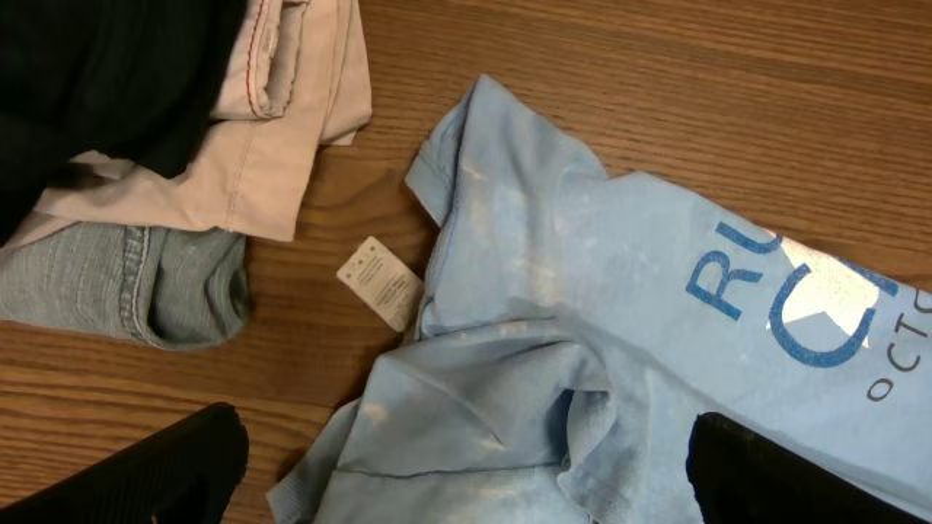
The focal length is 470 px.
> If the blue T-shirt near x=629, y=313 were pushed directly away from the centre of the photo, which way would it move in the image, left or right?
Right
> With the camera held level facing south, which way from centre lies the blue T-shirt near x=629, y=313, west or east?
West
